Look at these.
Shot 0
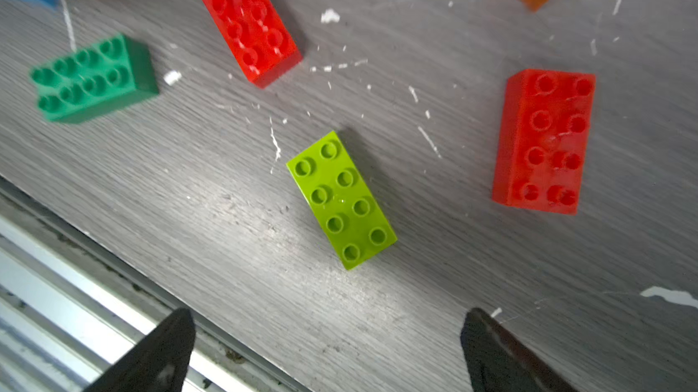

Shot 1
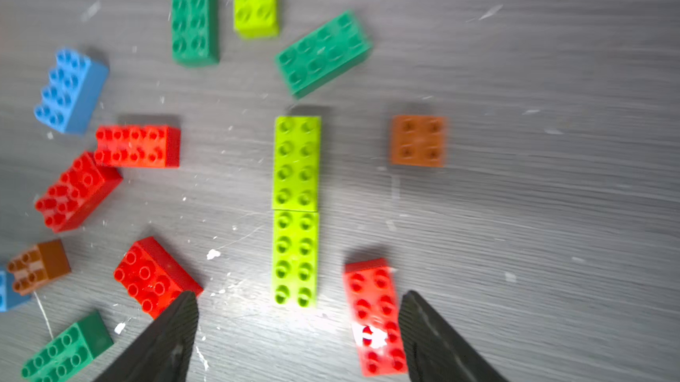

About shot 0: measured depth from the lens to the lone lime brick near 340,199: 5.8 in
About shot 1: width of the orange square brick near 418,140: 1.3 in
